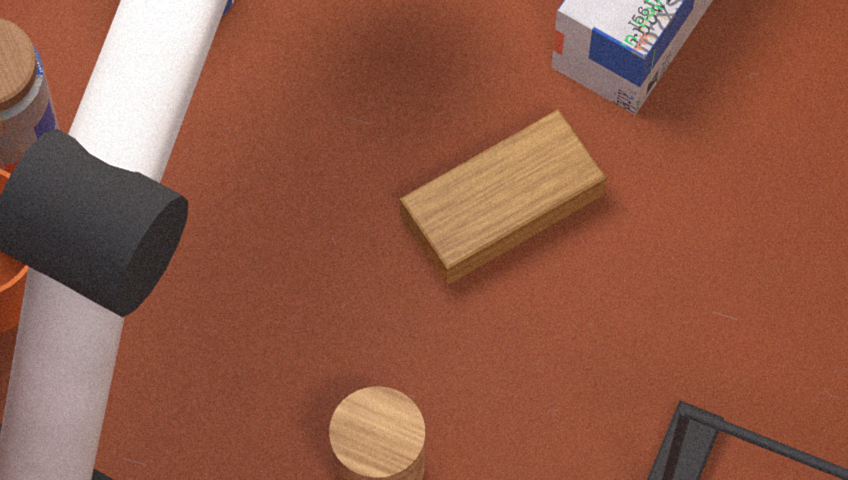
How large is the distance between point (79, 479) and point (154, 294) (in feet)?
0.772

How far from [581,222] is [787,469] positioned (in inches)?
8.23

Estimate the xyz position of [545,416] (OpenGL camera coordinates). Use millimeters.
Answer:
(76, -111, -1789)

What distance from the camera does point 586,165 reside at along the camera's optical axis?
5.981 ft

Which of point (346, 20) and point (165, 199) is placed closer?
point (165, 199)

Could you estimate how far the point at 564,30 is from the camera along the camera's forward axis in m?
1.827

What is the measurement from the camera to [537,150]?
71.93 inches

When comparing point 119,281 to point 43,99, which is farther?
point 43,99

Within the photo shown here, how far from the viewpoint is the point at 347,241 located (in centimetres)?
183.5

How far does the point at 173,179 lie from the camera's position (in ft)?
6.074

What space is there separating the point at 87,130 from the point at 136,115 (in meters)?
0.027

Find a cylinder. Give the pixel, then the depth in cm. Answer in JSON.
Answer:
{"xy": [377, 437], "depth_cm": 171.6}

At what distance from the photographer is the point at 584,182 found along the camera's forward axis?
181.8 centimetres

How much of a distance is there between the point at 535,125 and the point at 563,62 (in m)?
0.057

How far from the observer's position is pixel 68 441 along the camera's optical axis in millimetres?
1574

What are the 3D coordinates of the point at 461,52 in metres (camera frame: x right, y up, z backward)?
(0.025, 0.124, -1.889)

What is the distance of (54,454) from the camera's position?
1579 mm
